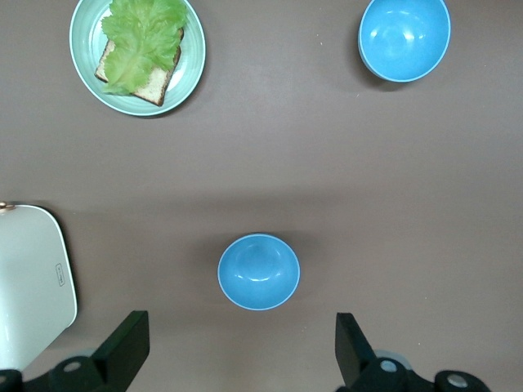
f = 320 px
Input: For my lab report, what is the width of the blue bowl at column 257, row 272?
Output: Approx. 13.6cm.
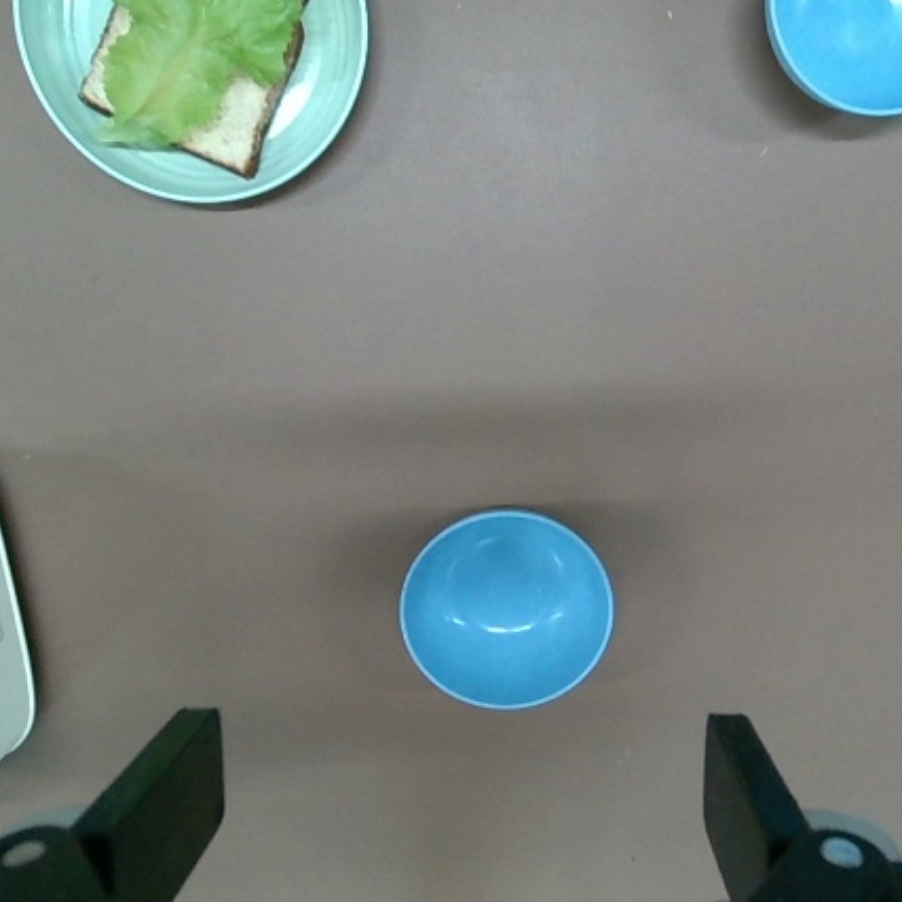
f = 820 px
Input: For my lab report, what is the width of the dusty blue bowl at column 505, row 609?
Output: Approx. 13.5cm.
